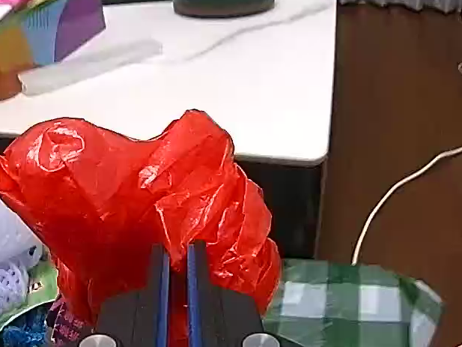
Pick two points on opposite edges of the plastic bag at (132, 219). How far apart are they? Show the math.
True span ≈ 6.9 cm
Opposite edges: (34, 234), (264, 201)
Span in the image = sqrt((264 - 34)^2 + (234 - 201)^2) = 232 px
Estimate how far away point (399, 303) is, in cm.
29.9
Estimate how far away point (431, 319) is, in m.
0.310
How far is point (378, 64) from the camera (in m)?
1.408
